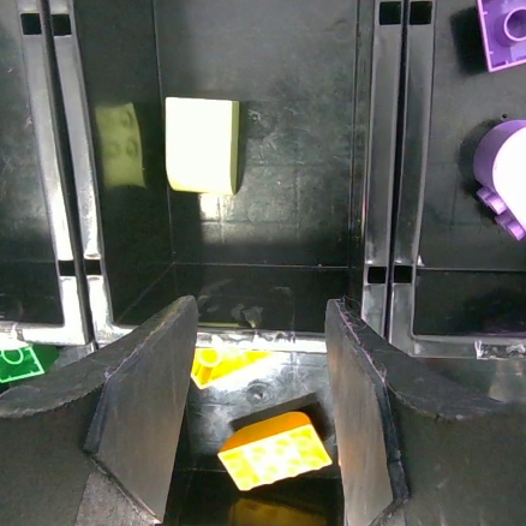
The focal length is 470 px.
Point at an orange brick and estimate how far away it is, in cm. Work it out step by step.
Location: (267, 449)
Endpoints: (263, 421), (281, 479)
Size in the image = sqrt((281 - 263)^2 + (479 - 421)^2) = 61 px
Actual size ≈ 3.7 cm
Distance = focal length * actual size / size in the image = 470 * 3.7 / 61 = 28.5 cm
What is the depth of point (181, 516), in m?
0.290
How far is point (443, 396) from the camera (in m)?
0.075
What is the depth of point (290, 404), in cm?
29.4
